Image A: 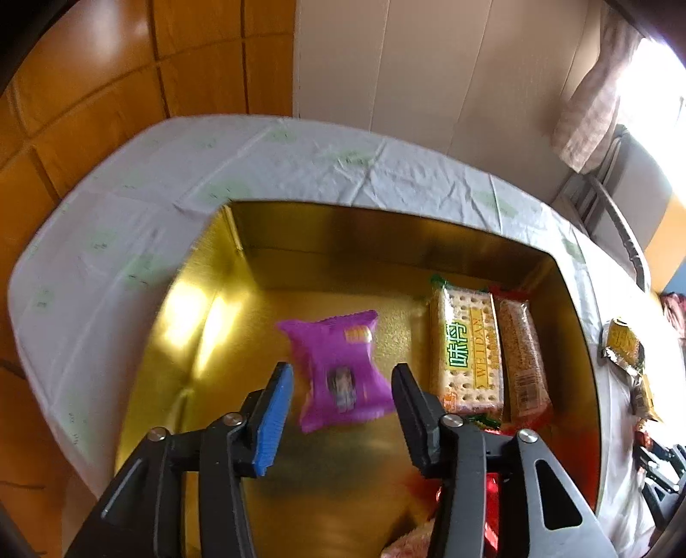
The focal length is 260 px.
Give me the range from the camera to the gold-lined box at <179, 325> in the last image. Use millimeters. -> 140 millimeters.
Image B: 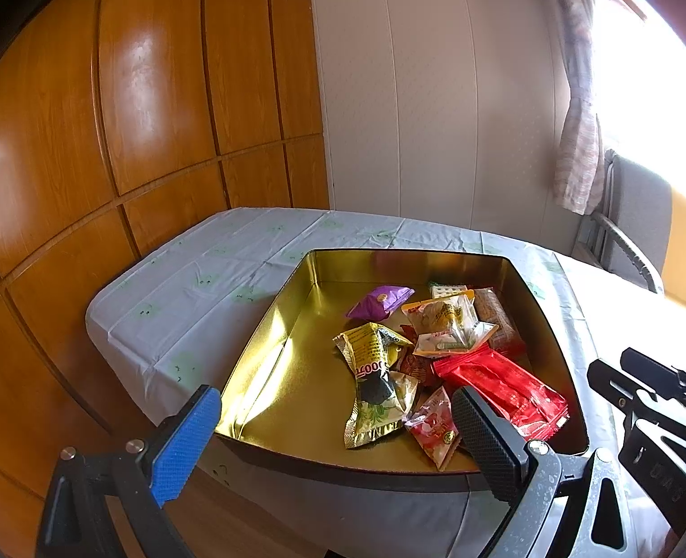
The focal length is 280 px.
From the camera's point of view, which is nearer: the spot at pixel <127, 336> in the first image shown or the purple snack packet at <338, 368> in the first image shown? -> The purple snack packet at <338, 368> in the first image shown.
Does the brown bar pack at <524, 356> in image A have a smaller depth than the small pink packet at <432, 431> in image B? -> Yes.
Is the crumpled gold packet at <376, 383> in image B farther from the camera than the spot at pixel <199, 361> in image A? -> Yes.
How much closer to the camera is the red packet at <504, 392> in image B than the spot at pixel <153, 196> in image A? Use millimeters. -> 85 millimeters.
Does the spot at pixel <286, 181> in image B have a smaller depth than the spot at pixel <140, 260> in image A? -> No.
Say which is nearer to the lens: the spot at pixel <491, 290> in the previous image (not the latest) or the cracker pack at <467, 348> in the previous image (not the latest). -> The cracker pack at <467, 348> in the previous image (not the latest).
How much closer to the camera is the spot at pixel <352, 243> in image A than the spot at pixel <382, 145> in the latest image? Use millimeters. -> 1120 millimeters.
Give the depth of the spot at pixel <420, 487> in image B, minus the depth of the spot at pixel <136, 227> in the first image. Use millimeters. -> -82 millimeters.
